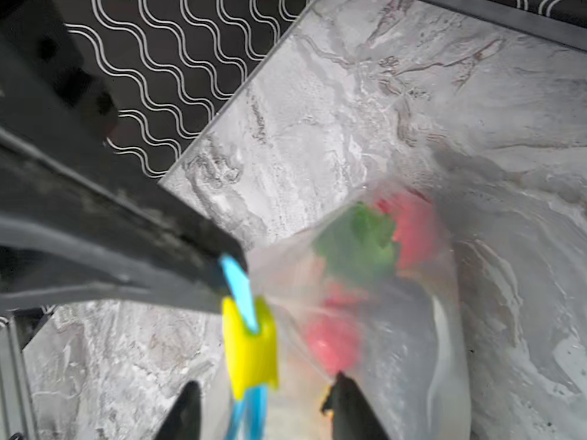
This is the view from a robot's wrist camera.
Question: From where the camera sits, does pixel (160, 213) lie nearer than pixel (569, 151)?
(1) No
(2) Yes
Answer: 2

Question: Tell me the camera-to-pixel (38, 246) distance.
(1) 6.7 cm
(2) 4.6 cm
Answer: 1

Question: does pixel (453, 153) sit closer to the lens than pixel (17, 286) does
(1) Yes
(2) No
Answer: 2

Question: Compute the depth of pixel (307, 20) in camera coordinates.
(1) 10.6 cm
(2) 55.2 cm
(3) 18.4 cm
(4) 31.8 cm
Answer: 2

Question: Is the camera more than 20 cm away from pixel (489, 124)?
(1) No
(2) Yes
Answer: 2

